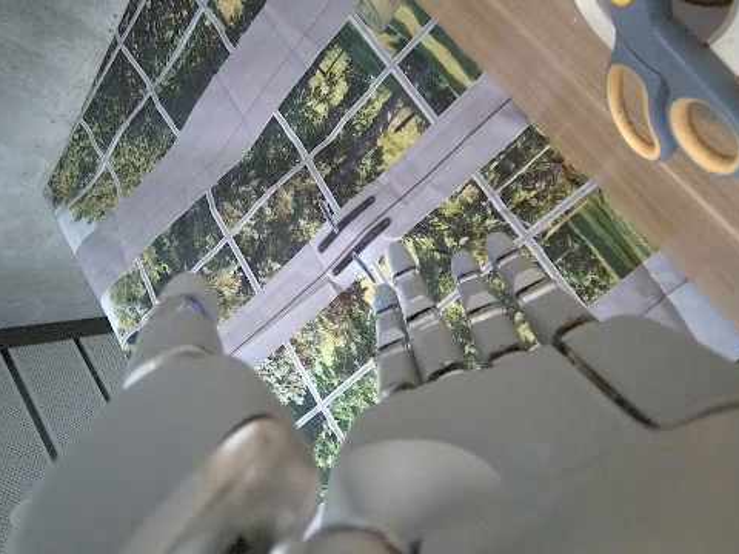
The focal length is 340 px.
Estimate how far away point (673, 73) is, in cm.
15.8
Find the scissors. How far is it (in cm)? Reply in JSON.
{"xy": [685, 77], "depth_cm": 15.5}
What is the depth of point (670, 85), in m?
0.164
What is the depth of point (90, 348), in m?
1.380
